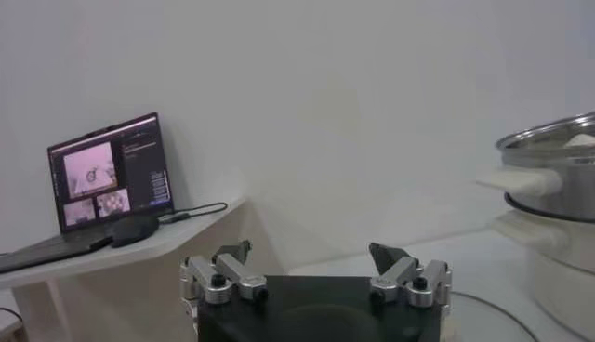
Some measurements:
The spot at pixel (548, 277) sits 36 centimetres from the camera.
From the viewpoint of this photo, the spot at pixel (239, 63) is 73 centimetres away.
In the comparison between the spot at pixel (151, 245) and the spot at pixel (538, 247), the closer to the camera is the spot at pixel (538, 247).
